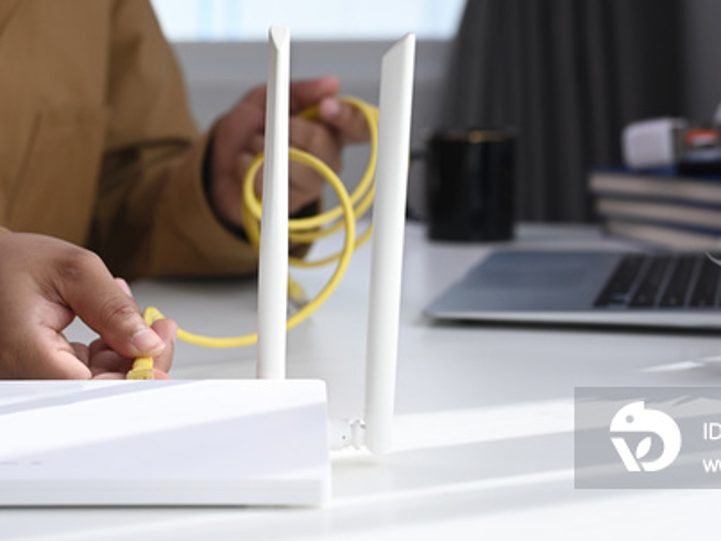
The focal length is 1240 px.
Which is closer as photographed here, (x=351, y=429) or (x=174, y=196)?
(x=351, y=429)

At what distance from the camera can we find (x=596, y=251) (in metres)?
1.19

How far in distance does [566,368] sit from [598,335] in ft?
0.37

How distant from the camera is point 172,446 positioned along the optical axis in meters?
0.45

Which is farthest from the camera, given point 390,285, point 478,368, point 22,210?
point 22,210

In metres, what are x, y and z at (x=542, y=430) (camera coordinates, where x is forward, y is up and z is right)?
(0.56, -0.07, 0.08)

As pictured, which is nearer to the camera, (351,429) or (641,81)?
(351,429)

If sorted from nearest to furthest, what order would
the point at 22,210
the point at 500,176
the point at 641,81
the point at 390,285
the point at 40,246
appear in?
the point at 390,285 < the point at 40,246 < the point at 22,210 < the point at 500,176 < the point at 641,81

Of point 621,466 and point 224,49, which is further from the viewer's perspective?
point 224,49

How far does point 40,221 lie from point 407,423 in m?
0.52

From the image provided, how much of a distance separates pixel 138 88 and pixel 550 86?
1024 millimetres

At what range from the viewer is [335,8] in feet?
7.83

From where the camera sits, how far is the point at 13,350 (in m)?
0.53

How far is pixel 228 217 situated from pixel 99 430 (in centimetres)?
58

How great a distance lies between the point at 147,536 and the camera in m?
0.41

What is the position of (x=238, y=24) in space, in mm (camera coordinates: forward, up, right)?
(2452, 491, -242)

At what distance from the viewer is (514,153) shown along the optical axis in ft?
4.34

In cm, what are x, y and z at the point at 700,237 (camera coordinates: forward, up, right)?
(125, 3, 34)

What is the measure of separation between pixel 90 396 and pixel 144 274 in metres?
0.57

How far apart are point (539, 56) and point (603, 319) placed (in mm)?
1344

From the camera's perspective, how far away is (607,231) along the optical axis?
1.43 metres

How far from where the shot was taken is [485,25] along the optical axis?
6.84ft

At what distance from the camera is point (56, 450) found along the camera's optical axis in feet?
1.46
